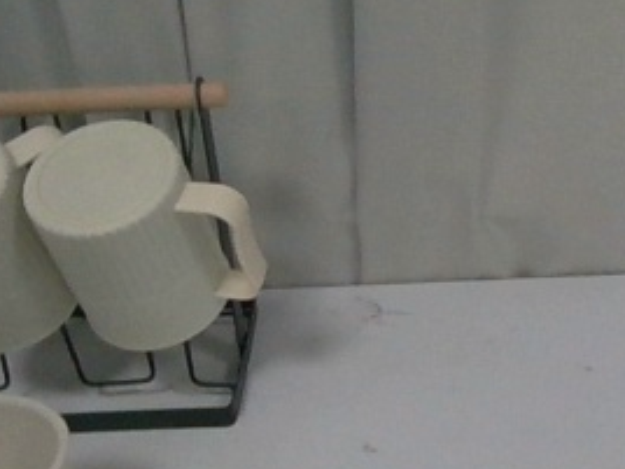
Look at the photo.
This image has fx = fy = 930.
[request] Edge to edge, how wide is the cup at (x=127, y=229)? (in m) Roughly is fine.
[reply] 0.08 metres
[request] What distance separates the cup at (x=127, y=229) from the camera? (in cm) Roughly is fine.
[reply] Maybe 42 centimetres.
